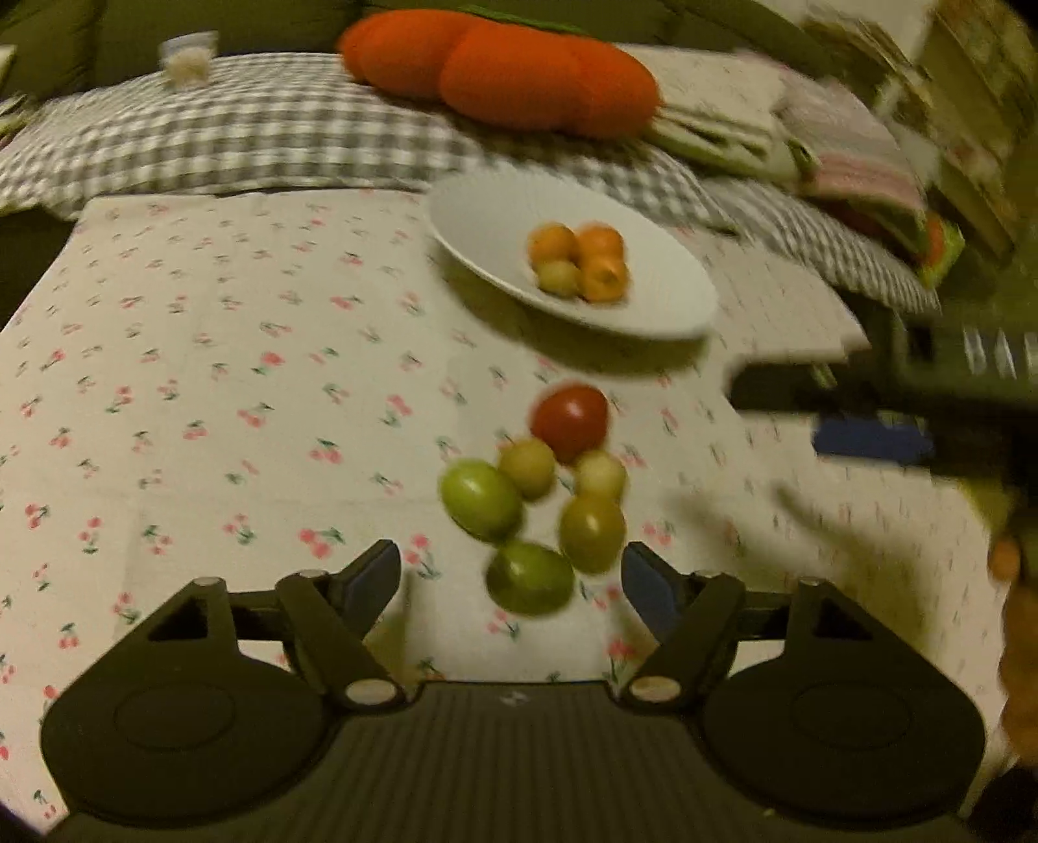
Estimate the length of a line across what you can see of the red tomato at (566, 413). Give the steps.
Real span ≈ 3.5 cm
Edges: (547, 394), (600, 447)
Span in pixels = √((600 - 547)² + (447 - 394)²) = 75 px
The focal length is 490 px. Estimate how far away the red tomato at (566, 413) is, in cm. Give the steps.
Distance = focal length × real span / span in pixels = 490 × 3.5 / 75 = 22.9 cm
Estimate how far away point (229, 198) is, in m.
0.330
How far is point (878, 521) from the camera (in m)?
0.264
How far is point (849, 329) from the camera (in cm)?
42.7
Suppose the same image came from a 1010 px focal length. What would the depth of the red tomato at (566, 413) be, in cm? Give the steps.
Distance = focal length × real span / span in pixels = 1010 × 3.5 / 75 = 47.1 cm
